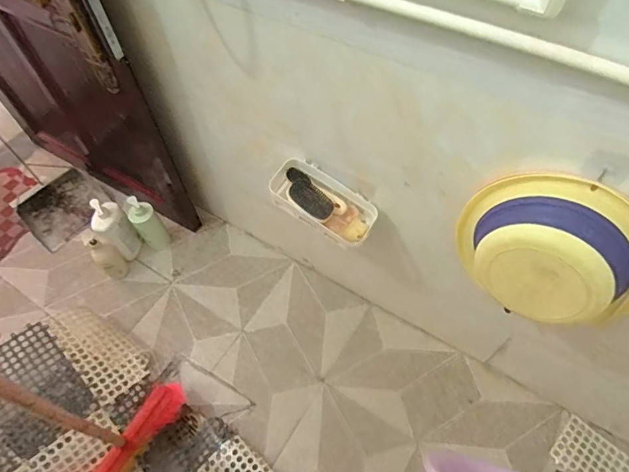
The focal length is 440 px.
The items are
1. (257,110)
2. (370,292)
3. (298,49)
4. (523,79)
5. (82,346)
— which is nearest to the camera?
(523,79)

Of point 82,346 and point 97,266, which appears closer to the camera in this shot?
point 82,346

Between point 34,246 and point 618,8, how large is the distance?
5.470 feet

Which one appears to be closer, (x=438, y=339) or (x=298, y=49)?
(x=298, y=49)

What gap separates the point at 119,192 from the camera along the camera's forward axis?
1532 mm

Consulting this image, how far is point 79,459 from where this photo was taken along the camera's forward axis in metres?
1.063

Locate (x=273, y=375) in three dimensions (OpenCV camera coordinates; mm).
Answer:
(-116, 402, 1260)

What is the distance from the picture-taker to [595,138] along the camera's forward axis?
1.994 feet

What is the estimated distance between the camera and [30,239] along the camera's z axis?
1507 millimetres

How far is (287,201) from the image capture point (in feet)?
3.211

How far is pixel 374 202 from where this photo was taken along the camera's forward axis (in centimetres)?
97.3

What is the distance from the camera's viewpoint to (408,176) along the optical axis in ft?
2.841

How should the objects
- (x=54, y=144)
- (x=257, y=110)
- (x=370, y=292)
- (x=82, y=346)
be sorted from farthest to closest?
(x=54, y=144) > (x=370, y=292) > (x=82, y=346) > (x=257, y=110)

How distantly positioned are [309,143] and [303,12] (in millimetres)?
327

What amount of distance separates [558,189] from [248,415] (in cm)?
96.7

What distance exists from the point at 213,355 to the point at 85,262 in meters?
0.556

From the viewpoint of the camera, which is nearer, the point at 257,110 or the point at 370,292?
the point at 257,110

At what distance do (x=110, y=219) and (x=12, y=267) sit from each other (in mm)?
447

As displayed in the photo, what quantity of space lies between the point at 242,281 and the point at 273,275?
10.7 cm

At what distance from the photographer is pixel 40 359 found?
1120 mm

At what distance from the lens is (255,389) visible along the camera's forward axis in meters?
1.250

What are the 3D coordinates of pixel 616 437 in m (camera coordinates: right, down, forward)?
(0.767, 0.511, 1.116)

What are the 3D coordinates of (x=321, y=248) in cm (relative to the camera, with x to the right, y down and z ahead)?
(2.1, 3.9, 139.0)
